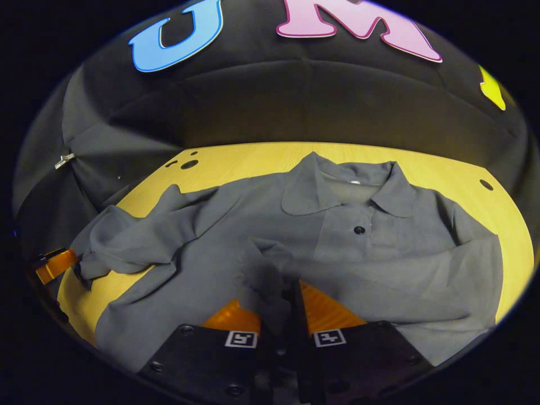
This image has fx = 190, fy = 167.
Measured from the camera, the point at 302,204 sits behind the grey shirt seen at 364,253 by 3.1 inches.
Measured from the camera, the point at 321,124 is 15.6 inches away.
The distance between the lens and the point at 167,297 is 6.1 inches.
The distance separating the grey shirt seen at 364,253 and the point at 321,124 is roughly 14.3 inches.
